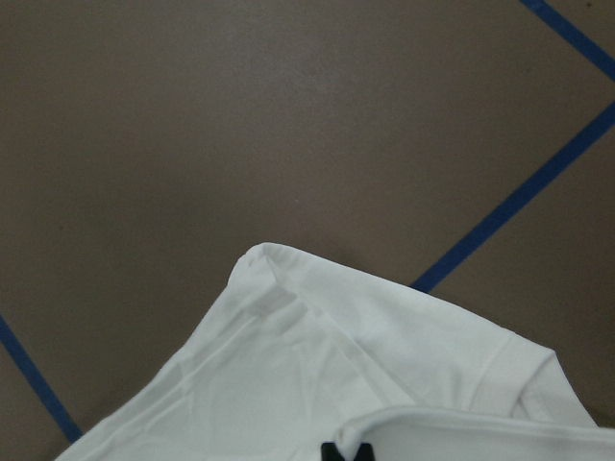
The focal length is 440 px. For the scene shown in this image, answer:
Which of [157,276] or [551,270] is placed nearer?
[551,270]

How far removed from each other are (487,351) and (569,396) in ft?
0.15

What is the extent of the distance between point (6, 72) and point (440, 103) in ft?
1.02

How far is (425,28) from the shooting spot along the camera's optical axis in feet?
0.93

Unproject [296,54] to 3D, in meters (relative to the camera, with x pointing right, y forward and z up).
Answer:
(-0.008, 0.291, 0.115)

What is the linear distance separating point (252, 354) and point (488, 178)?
0.576ft

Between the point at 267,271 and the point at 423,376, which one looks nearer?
the point at 423,376

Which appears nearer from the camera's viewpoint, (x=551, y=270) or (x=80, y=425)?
(x=551, y=270)

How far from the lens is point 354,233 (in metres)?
0.27

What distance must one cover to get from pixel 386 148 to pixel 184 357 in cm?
17.9

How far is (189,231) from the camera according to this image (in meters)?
0.28

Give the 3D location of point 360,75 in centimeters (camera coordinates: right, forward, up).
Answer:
(3.3, 28.3, 9.8)

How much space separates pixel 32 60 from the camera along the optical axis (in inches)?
12.73

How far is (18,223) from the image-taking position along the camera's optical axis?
1.005 ft

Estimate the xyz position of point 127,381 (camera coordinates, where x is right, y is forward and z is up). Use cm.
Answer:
(-11.3, 27.8, -9.6)

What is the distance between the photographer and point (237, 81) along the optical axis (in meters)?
0.29

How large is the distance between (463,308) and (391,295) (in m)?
0.04

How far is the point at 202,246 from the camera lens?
0.28m

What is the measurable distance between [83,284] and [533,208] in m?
0.28

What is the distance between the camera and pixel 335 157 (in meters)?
0.27

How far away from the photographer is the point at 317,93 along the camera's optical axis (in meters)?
0.28
